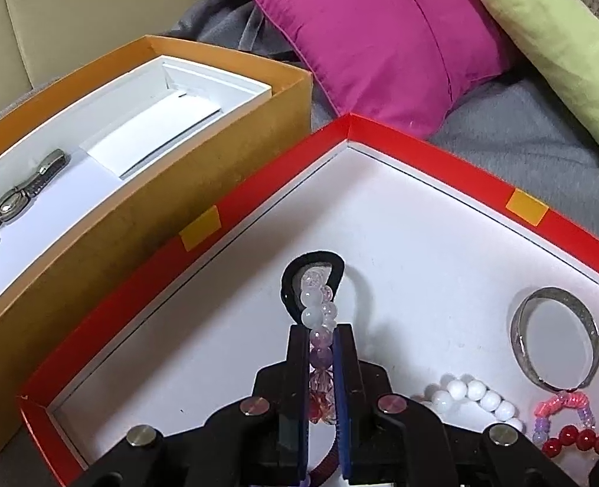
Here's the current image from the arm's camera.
Tell which is farther away: the orange box at (91, 214) or the red tray at (439, 155).
Answer: The red tray is further.
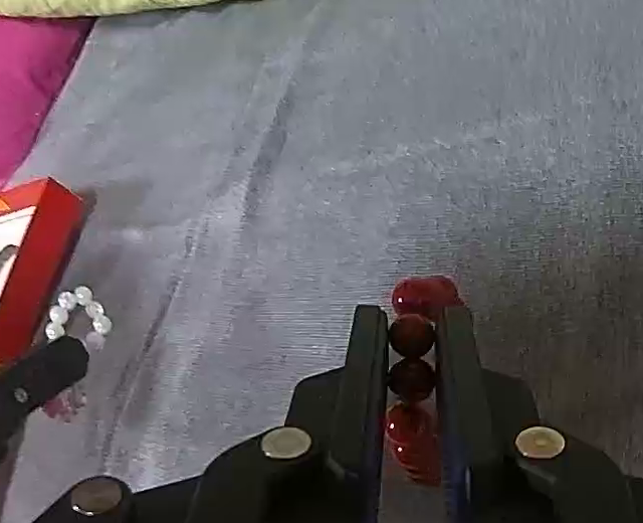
Tell which is farther away: the red tray at (41, 227) or the spot at (148, 292).
Answer: The red tray at (41, 227) is further.
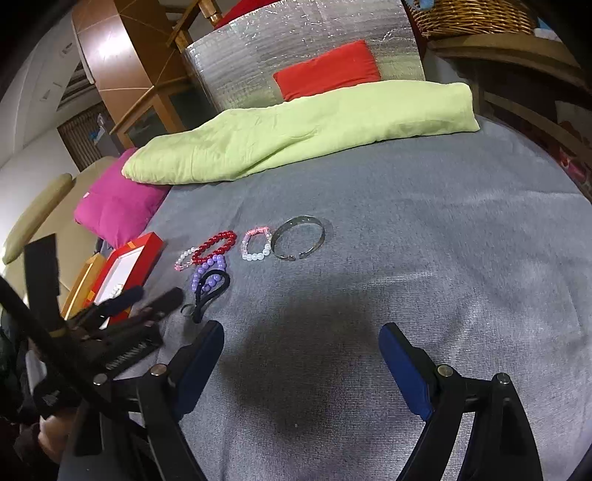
Tell which is farther away: the spot at (414, 242) or the spot at (373, 108).
Answer: The spot at (373, 108) is further.
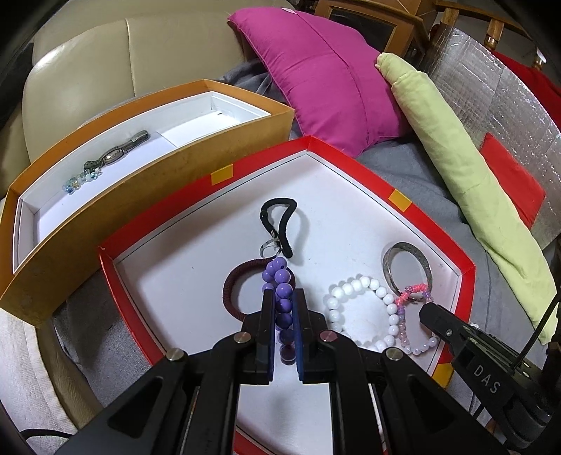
Tell which is farther away: the orange box at (105, 195) or the watch at (119, 150).
Answer: The watch is further.
